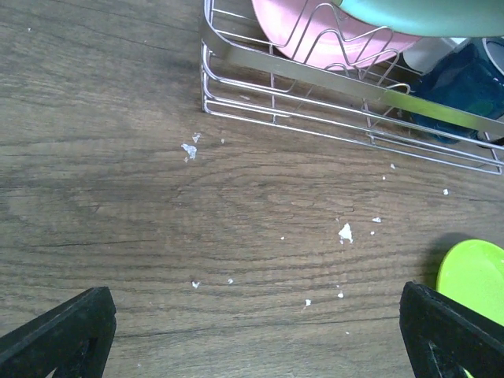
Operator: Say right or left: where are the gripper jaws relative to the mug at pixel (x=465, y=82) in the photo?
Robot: left
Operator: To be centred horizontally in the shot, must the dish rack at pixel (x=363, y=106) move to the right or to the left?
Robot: left
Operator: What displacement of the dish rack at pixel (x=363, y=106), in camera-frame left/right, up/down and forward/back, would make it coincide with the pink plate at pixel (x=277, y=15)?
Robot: 4.0 inches left / 2.8 inches up / 2.2 inches back
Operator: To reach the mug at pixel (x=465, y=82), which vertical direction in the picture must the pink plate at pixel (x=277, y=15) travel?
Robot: down
